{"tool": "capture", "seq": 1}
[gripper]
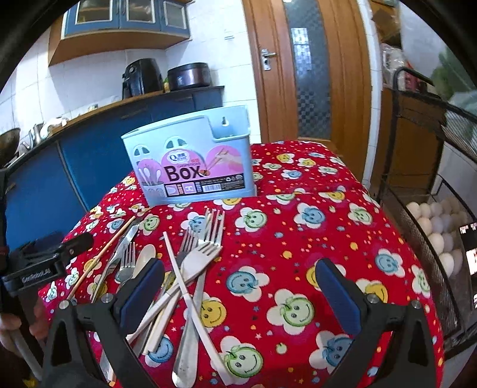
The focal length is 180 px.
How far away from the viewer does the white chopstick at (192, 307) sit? 13.5cm
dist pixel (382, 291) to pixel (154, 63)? 135.1cm
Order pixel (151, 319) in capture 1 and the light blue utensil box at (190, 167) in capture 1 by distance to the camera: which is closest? pixel (151, 319) in capture 1
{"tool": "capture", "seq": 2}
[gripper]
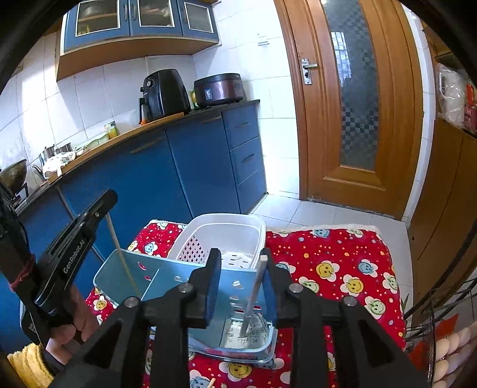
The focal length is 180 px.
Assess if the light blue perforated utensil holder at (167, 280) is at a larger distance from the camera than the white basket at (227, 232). no
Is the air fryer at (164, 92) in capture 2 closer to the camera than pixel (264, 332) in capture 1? no
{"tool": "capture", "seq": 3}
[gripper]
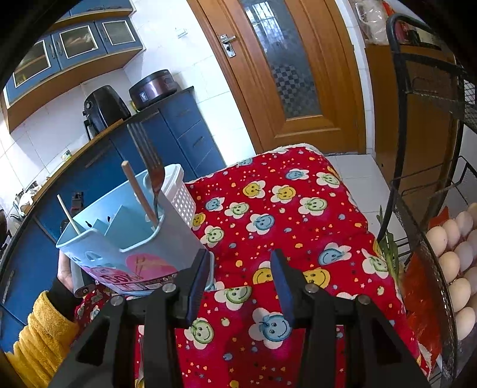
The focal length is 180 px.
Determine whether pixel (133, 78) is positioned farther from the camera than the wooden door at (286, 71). yes
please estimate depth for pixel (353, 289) 12.9cm
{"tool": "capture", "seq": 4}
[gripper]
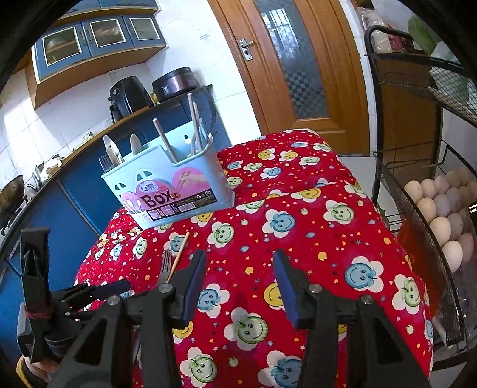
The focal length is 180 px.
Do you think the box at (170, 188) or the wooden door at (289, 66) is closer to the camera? the box
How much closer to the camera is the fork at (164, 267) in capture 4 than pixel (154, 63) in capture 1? 56.3cm
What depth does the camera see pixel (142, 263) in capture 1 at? 18.7cm
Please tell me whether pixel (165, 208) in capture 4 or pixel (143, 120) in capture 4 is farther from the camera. pixel (143, 120) in capture 4
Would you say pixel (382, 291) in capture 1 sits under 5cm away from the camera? no
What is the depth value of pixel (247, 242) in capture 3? 23.6cm
